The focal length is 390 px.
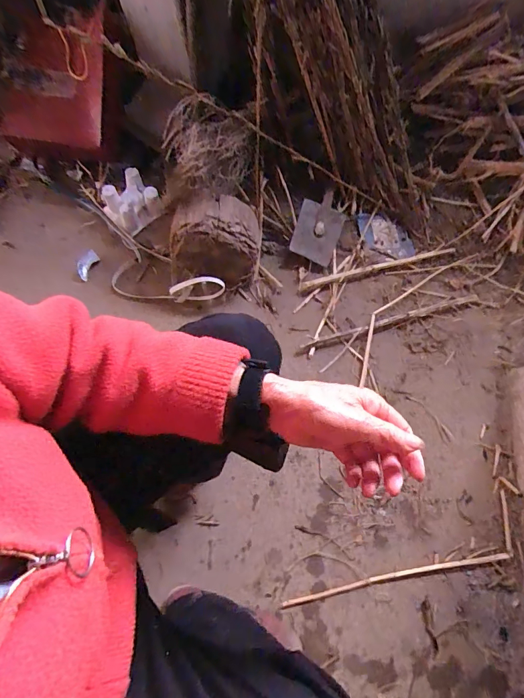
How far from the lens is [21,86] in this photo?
1003 millimetres

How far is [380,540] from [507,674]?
276 millimetres

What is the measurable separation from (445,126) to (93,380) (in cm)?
115.2

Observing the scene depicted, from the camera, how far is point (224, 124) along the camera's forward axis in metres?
0.79

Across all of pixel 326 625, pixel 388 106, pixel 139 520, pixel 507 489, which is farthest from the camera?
pixel 388 106

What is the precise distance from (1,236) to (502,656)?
136.8 cm

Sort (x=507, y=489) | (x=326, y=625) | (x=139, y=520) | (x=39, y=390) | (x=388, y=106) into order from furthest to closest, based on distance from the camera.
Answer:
(x=388, y=106)
(x=507, y=489)
(x=326, y=625)
(x=139, y=520)
(x=39, y=390)

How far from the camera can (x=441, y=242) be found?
0.95 meters

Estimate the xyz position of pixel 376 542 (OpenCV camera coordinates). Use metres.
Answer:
(0.210, 0.354, 0.706)

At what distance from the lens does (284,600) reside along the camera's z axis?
675 mm

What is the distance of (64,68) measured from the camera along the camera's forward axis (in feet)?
3.18

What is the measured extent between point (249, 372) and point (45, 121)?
1073mm

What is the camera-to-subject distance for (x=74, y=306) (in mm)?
356

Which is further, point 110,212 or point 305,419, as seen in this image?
point 110,212

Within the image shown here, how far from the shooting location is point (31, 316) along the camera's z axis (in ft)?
1.01

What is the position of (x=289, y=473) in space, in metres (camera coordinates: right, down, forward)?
(0.053, 0.246, 0.761)

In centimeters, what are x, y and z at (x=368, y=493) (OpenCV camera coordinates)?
(9.2, 12.4, 33.2)

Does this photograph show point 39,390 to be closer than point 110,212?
Yes

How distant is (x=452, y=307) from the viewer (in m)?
0.87

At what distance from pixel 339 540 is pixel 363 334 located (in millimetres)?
415

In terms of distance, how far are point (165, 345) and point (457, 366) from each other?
0.71m

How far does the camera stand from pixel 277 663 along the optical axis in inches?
15.75

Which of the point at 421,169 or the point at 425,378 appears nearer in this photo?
the point at 425,378
